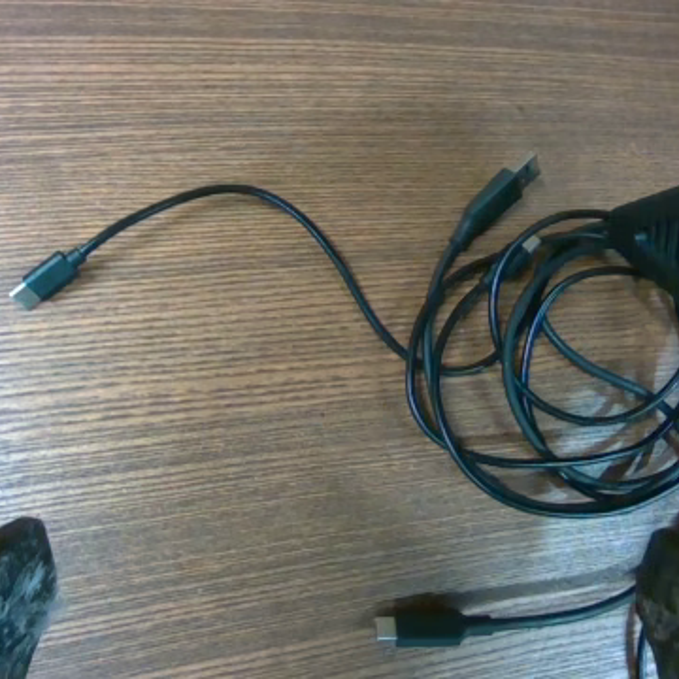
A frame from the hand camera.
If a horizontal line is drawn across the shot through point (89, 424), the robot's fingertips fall below it.
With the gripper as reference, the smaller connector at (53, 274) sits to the left.
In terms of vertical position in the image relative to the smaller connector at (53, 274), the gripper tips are further down.
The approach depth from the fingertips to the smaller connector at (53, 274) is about 127 millimetres.
